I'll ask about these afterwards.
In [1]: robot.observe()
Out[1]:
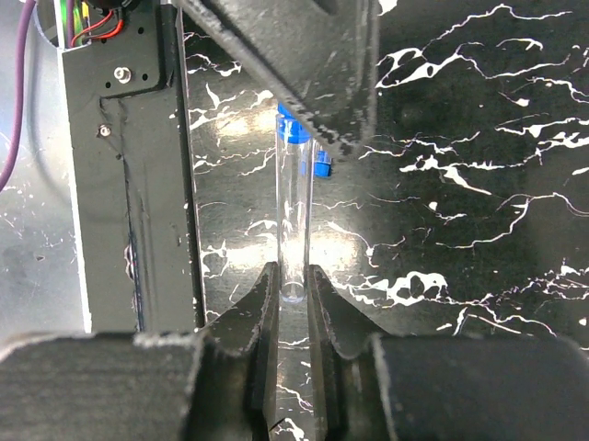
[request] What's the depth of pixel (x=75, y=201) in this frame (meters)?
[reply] 0.35
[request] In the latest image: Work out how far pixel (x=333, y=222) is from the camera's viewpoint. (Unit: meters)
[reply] 0.29
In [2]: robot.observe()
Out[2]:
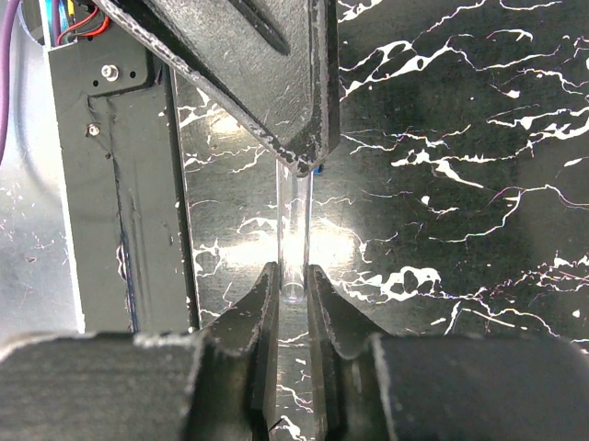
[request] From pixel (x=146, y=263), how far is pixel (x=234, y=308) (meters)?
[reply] 0.26
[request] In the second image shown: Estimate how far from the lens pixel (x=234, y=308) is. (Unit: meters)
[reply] 0.10
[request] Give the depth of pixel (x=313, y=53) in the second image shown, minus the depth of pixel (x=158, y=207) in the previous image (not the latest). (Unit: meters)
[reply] -0.23
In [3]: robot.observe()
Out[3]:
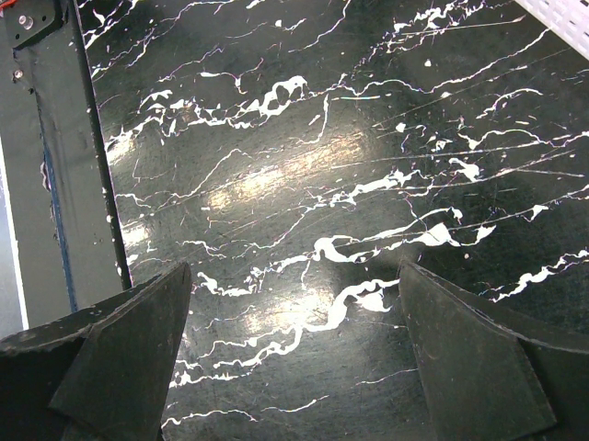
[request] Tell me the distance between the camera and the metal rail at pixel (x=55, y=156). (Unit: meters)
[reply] 0.36
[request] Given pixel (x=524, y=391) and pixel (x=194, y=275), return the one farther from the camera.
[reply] pixel (x=194, y=275)
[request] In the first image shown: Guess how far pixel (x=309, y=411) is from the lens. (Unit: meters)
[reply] 0.30
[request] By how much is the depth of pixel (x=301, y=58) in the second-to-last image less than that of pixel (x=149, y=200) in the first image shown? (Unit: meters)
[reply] 0.23
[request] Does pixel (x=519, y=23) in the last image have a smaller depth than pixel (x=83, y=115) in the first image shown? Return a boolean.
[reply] true
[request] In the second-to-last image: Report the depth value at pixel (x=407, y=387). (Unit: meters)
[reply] 0.03
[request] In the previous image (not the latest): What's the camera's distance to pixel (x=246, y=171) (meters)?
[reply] 0.30
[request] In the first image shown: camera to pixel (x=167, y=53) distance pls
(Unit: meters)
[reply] 0.31
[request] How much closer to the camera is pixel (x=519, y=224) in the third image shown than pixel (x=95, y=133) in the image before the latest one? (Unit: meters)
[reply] 0.10
